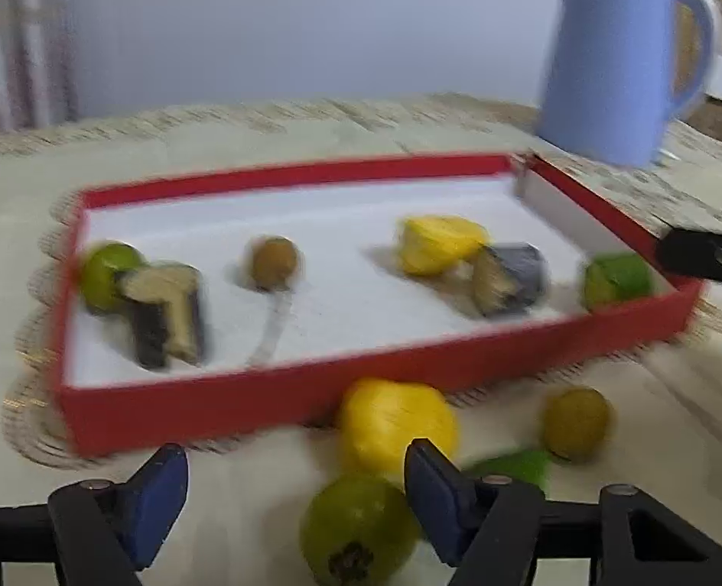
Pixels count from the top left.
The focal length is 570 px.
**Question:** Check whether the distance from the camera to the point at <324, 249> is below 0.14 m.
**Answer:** nope

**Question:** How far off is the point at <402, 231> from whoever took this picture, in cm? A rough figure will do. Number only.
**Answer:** 30

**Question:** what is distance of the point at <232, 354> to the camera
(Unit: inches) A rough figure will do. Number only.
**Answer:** 9

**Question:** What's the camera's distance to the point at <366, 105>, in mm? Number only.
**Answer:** 660

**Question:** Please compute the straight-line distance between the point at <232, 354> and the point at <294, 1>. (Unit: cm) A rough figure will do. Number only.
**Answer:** 105

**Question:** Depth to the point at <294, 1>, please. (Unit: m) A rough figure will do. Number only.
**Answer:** 1.07

